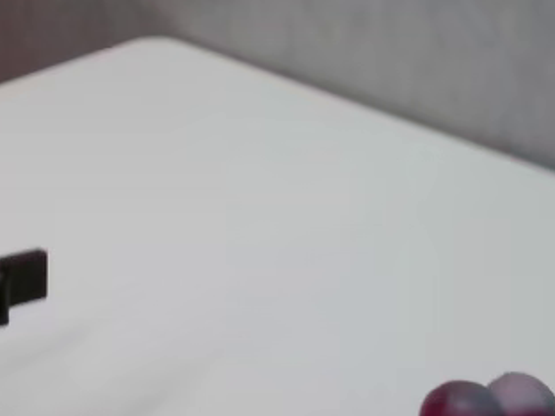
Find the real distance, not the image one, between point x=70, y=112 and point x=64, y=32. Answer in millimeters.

That's roughly 274 millimeters.

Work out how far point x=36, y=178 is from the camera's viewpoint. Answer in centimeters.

Approximately 67.0 centimeters.

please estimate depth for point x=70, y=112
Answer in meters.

About 0.763 meters.

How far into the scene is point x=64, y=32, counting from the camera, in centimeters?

Roughly 101.3 centimeters from the viewpoint.

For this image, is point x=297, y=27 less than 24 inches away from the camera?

no

